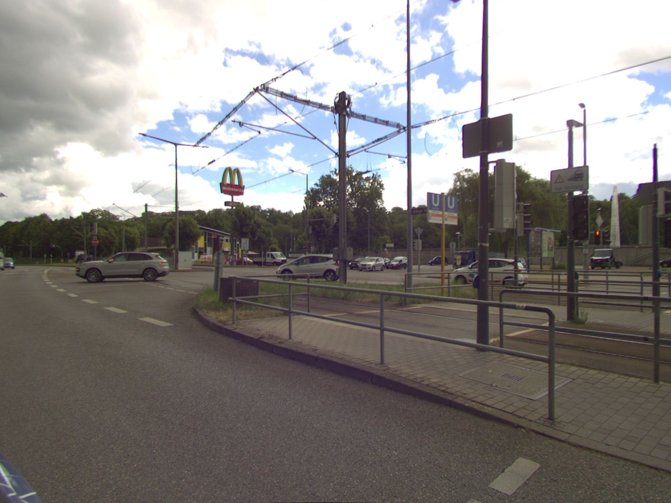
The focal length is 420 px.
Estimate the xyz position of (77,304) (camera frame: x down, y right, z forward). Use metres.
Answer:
(1.67, -8.32, 13.30)

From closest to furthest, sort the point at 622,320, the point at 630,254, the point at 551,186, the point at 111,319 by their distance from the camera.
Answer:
the point at 622,320, the point at 111,319, the point at 551,186, the point at 630,254

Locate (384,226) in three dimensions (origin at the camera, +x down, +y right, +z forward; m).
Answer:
(-4.12, 8.30, 70.85)

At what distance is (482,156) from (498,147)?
9.7 inches

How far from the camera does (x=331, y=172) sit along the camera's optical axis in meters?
73.0

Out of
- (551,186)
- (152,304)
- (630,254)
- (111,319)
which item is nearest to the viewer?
(111,319)

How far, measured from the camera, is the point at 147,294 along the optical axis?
54.3ft

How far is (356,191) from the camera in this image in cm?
7106

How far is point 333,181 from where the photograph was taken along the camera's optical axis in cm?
6902

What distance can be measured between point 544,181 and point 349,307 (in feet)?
196

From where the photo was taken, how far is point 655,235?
34.4 ft

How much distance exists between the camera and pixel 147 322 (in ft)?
30.9

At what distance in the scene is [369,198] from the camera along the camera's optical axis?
2647 inches

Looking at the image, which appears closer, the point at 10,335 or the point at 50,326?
the point at 10,335

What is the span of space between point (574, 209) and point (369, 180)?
32.0m

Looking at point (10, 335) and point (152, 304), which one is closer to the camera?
point (10, 335)

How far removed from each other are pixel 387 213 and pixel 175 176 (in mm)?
41321

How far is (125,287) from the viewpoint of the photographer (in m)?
20.8

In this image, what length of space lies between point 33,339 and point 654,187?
14032 millimetres

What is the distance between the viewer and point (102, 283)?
23.0m

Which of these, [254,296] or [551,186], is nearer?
[254,296]

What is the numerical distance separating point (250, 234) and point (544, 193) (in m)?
41.8

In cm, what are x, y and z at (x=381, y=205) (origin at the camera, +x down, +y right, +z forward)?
(-741, 765, 6934)
